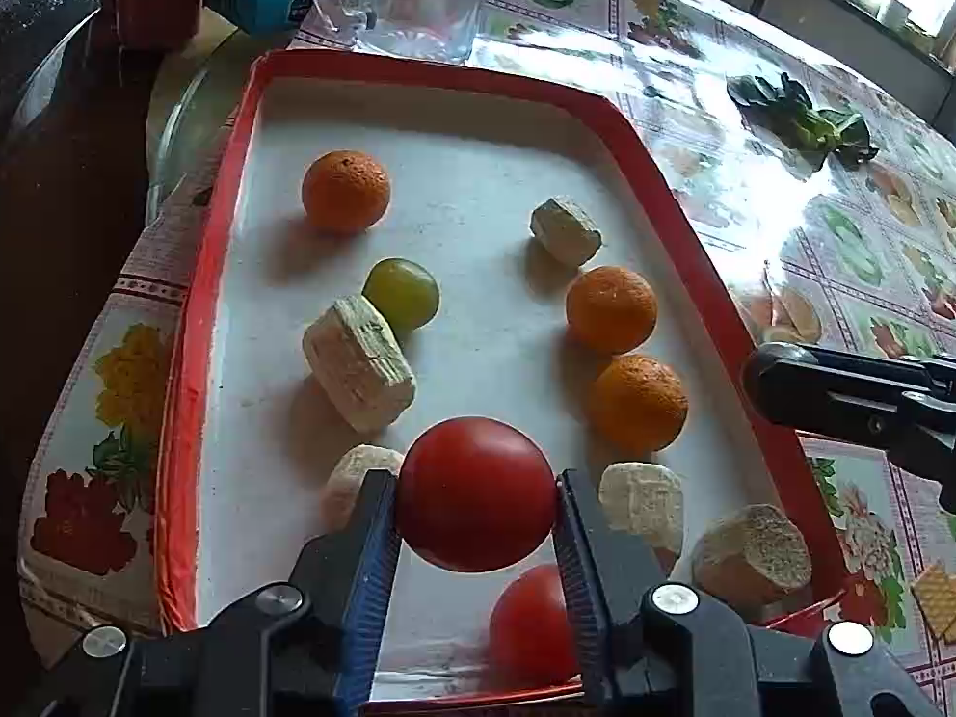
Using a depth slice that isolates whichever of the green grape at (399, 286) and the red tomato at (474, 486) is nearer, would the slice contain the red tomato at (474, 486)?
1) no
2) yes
2
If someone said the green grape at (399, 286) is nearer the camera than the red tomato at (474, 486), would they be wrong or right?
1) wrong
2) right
1
